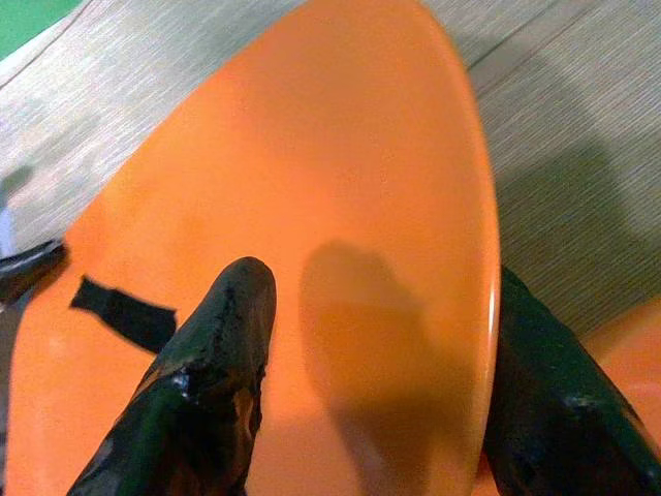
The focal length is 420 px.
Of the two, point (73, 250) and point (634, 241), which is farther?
point (73, 250)

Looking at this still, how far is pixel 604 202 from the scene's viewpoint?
150 millimetres

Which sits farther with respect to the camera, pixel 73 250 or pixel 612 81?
pixel 73 250

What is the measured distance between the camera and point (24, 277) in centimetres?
22.1

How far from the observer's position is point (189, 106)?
20.8 cm

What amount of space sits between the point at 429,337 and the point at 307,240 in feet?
0.182

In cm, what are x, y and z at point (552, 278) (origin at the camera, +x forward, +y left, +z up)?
(15.0, -7.9, -1.3)

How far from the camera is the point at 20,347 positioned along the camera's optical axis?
21.0cm

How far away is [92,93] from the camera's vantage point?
0.861 feet

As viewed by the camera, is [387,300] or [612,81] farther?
[612,81]

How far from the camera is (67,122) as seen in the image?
0.263 metres

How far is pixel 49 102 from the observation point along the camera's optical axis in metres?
0.273

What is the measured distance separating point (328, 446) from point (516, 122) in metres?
0.142

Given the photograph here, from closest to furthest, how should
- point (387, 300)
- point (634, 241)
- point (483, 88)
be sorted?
point (387, 300), point (634, 241), point (483, 88)

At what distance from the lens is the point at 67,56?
27.9 centimetres

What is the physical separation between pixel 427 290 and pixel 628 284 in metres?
0.102

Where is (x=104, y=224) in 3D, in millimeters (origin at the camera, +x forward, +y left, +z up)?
(216, 117, 10)

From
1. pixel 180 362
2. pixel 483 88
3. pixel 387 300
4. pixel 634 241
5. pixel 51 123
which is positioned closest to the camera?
pixel 180 362

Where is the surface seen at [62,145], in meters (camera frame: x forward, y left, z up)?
(0.258, 0.166, 0.061)

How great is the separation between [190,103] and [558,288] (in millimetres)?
183

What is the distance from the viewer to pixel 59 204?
0.798 feet

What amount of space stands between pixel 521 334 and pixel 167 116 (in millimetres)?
207

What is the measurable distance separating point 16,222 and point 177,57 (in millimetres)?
138
